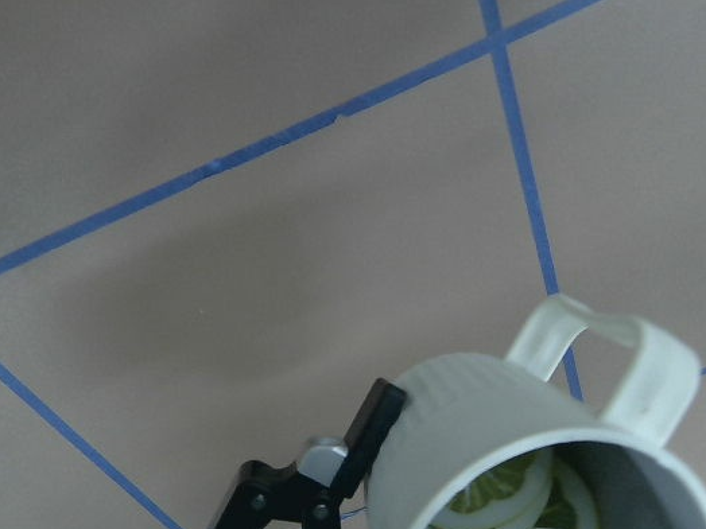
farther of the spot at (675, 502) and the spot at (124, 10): the spot at (124, 10)
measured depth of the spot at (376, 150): 0.404 meters
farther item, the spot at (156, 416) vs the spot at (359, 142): the spot at (156, 416)
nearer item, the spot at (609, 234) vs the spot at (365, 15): the spot at (365, 15)
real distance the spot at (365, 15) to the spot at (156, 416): 0.337 meters
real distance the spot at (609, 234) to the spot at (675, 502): 0.316 meters
